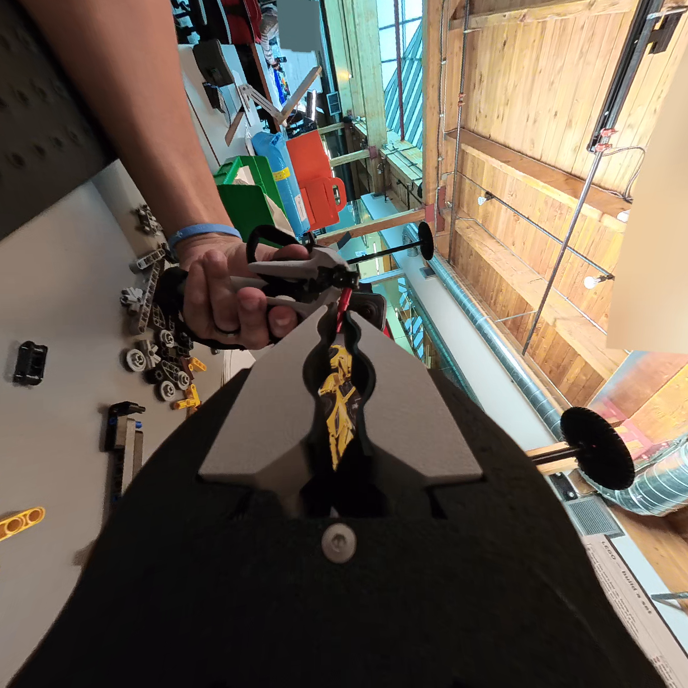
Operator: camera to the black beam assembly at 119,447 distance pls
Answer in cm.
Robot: around 19.1 cm
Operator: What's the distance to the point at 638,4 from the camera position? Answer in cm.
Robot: around 170.4 cm
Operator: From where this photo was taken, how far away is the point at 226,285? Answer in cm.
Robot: around 21.1 cm
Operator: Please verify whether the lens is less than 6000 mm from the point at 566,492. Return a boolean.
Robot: true
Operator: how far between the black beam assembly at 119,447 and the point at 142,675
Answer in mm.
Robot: around 199 mm
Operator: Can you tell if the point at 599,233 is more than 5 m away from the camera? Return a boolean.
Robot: false
